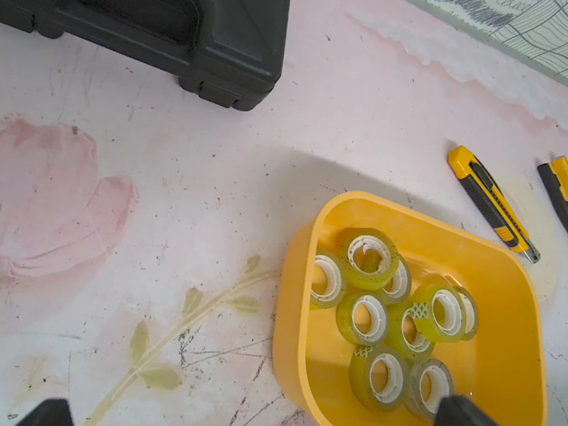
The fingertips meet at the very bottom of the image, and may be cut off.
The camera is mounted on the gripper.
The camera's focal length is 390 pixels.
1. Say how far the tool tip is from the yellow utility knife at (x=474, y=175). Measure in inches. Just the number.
16.7
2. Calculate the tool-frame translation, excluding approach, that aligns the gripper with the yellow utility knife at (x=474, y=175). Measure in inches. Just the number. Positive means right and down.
(9.7, 3.3)
